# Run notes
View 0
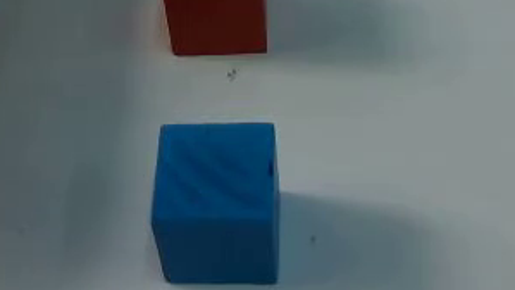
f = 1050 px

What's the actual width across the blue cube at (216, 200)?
2.0 inches

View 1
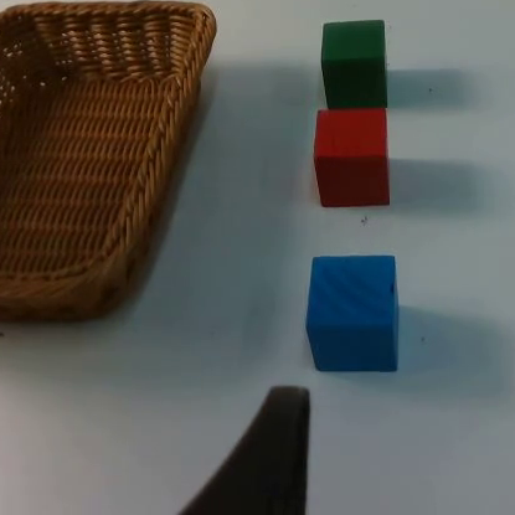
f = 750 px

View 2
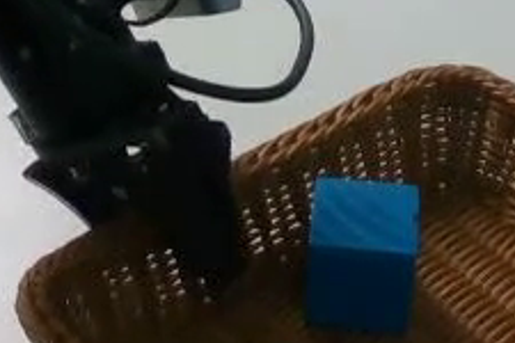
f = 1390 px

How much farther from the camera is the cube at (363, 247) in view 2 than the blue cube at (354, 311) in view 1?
8.3 inches

